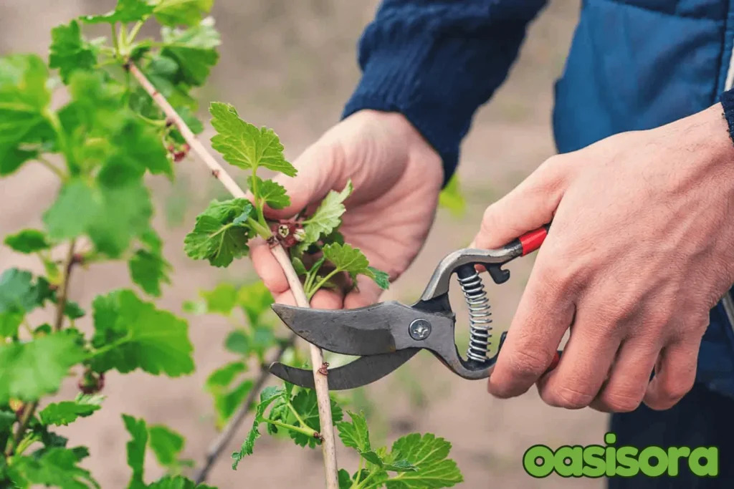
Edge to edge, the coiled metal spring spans 0.01 m.
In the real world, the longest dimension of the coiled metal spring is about 0.04 m.
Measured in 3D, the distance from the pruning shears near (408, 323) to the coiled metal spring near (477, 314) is 0.03 m.
